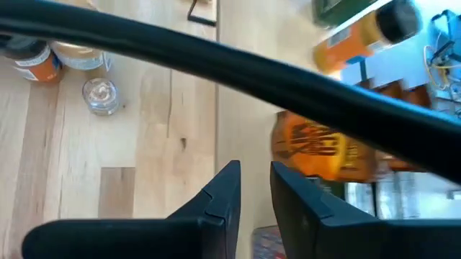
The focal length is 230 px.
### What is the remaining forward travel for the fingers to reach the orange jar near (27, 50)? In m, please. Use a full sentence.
The forward offset of the orange jar near (27, 50) from the gripper's fingertips along the gripper's axis is 0.140 m.

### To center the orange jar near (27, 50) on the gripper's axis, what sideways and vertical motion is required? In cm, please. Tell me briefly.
Go 21.1 cm left and 5.0 cm up.

